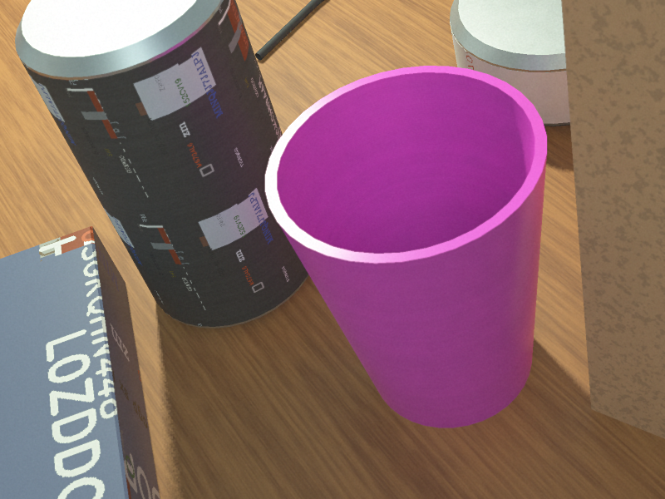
Estimate the camera's range to the cup at (x=415, y=194). Round it. 31 centimetres
Of the two, the spot at (x=513, y=58) and the can at (x=170, y=145), which is closest to the camera? the can at (x=170, y=145)
So how far away from us is the spot at (x=49, y=447) in this picture? Round it. 30 centimetres
Is the spot at (x=463, y=267) less than 20 centimetres out from the lens? (Y/N) N
For the spot at (x=622, y=480) and the spot at (x=622, y=116), which is farther from the camera? the spot at (x=622, y=480)
the camera and the spot at (x=472, y=374) less than 21 centimetres apart? (Y/N) N
Depth estimate for the spot at (x=410, y=339), please. Round it. 27 centimetres
